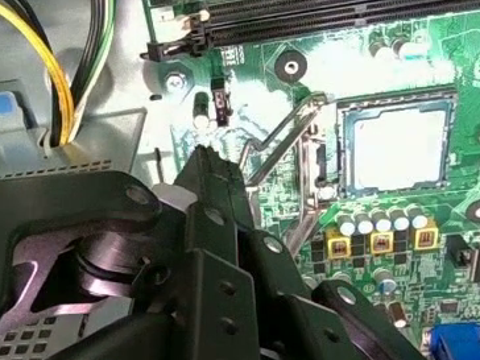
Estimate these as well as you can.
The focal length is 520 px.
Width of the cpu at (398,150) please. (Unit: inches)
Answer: Looks like 1.5 inches.
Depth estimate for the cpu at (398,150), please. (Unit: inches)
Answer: About 7.9 inches from the camera.
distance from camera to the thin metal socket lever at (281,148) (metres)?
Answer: That's 0.210 metres.
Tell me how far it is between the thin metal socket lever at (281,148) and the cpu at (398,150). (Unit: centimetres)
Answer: Close to 4.5 centimetres.
